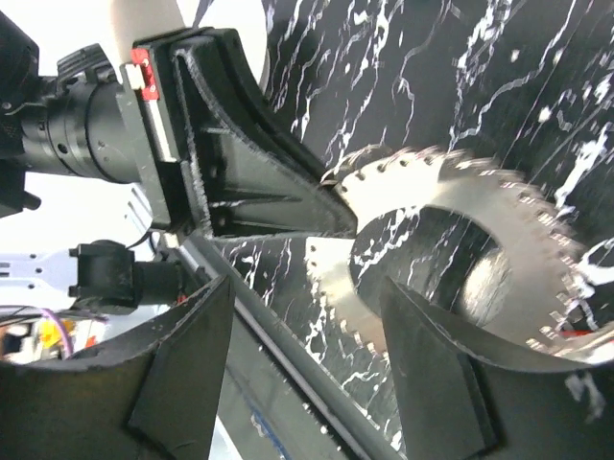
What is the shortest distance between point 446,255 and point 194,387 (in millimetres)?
215

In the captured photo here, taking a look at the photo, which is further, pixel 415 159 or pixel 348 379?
pixel 348 379

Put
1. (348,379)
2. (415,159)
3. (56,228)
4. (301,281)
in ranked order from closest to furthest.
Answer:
(415,159) → (348,379) → (301,281) → (56,228)

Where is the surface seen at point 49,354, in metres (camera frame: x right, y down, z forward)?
(-0.842, 0.387, 1.197)

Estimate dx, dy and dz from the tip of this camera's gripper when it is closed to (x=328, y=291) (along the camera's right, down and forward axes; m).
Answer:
(0.013, 0.016, 0.084)

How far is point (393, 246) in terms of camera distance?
0.303m

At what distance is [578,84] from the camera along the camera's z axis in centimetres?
22.1

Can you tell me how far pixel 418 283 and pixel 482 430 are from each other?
226 millimetres

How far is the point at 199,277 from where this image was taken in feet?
1.712

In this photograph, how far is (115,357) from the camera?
7.0 centimetres

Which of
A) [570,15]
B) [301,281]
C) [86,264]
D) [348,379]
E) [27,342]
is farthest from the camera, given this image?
[27,342]

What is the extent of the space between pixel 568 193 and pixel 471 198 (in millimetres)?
86

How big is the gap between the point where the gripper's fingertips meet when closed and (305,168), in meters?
0.075

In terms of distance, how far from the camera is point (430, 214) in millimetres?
282

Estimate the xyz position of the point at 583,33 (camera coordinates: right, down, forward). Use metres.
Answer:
(0.163, -0.120, 0.222)

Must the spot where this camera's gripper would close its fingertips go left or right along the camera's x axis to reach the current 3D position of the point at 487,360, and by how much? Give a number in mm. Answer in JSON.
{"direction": "right", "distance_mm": 33}

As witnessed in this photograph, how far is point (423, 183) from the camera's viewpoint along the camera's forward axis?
0.597 ft

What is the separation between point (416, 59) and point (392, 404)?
0.275 metres

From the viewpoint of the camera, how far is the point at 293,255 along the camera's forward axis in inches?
15.29

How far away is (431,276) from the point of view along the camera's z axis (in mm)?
277

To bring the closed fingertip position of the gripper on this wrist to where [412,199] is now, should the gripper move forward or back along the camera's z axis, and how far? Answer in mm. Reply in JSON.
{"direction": "forward", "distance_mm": 40}

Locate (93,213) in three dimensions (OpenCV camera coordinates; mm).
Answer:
(-432, -41, 741)

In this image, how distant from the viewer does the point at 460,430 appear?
71mm

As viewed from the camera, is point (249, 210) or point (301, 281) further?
point (301, 281)

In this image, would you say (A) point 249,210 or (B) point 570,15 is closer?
(A) point 249,210

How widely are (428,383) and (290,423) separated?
316mm

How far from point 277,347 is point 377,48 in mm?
309
